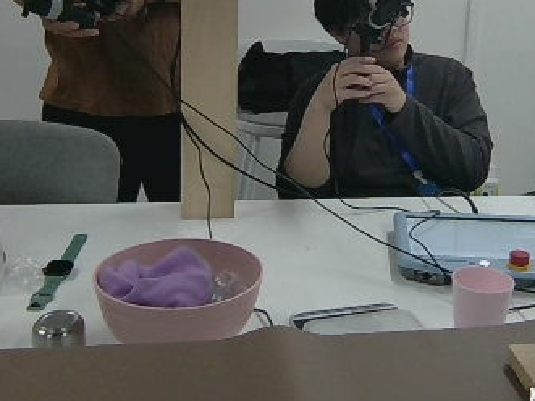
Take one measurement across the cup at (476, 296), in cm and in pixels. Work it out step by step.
Physical span ≈ 6.9 cm
Edges: (453, 296), (511, 296)
Apparent span = 511 - 453 = 58 px
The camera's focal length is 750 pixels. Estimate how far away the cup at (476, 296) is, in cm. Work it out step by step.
Depth = focal length * physical span / apparent span = 750 * 6.9 / 58 = 89.2 cm
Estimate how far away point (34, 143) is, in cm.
137.3
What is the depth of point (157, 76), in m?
1.622
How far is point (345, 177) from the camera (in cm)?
158.5
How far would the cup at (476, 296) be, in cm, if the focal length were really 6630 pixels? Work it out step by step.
Depth = focal length * physical span / apparent span = 6630 * 6.9 / 58 = 788.7 cm
